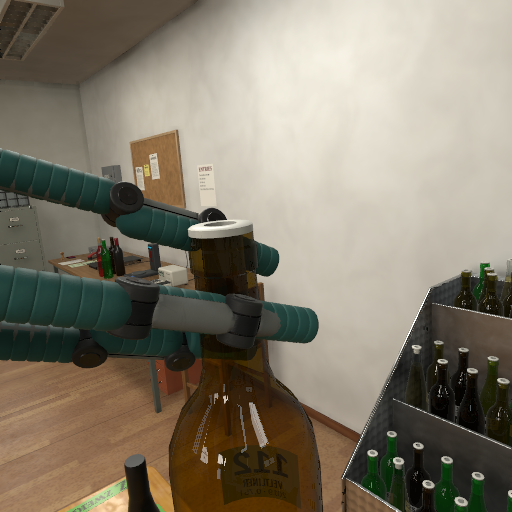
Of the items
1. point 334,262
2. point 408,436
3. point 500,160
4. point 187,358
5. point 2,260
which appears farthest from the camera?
point 2,260

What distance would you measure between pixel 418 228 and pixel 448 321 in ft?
1.67

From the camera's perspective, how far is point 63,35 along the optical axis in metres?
3.12

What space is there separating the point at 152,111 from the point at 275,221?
1685mm

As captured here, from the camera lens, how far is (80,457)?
7.594 ft

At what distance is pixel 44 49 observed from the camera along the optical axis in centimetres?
340.5

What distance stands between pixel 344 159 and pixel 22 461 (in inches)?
94.04

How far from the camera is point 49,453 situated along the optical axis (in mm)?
2369

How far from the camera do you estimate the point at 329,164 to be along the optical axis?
208.1 centimetres

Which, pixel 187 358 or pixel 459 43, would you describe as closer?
pixel 187 358

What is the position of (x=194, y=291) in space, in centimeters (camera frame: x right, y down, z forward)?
(-2.3, 1.3, 15.4)

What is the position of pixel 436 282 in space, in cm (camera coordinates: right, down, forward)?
(76.1, 11.2, 174.8)

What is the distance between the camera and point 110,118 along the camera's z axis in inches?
163.21

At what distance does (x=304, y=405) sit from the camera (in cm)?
255.8

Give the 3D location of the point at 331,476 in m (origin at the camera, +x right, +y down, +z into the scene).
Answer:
(0.370, 1.082, 2.034)

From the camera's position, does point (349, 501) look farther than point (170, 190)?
No

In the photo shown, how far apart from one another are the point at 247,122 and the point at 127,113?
1.79m

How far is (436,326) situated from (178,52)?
258.0 centimetres

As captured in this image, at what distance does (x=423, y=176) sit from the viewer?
170.9 cm

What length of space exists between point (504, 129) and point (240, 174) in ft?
5.10

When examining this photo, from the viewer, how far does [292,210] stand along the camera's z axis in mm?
2348

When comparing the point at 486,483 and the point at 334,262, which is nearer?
the point at 486,483

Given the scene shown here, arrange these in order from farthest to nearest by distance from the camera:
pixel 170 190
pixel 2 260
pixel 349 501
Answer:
1. pixel 2 260
2. pixel 170 190
3. pixel 349 501
